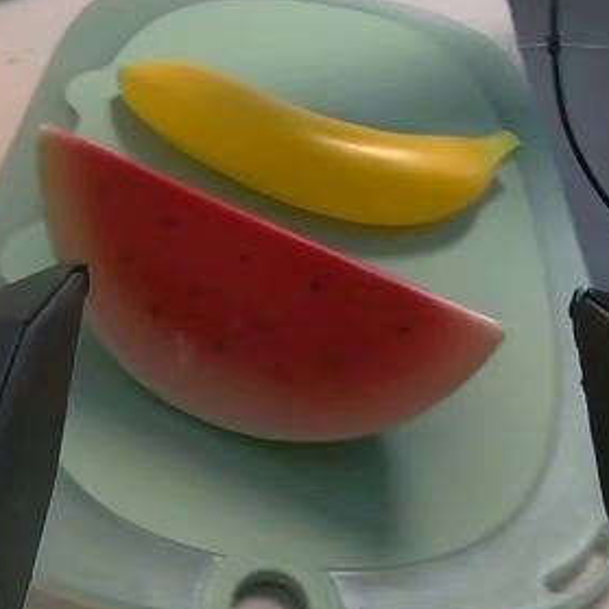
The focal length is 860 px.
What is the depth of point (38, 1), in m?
0.42
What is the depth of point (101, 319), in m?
0.24
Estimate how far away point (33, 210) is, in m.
0.31
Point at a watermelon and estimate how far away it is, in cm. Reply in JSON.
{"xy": [258, 313], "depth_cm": 22.1}
